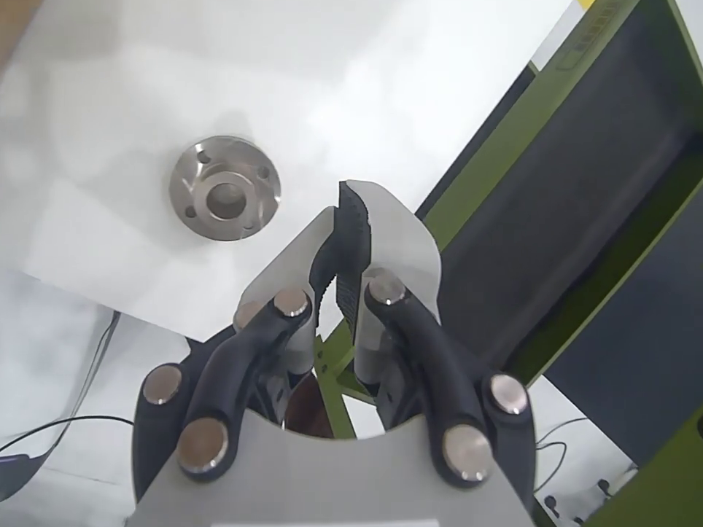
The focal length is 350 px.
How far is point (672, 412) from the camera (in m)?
0.609
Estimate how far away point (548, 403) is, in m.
1.521
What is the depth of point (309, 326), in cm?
8.7
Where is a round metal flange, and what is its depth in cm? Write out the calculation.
Location: (224, 189)
Endpoints: (185, 150), (262, 227)
Size in the image = sqrt((262 - 185)**2 + (227 - 150)**2) = 109 px
True size ~ 5.4 cm
Distance = focal length * true size / size in the image = 350 * 5.4 / 109 = 17.3 cm
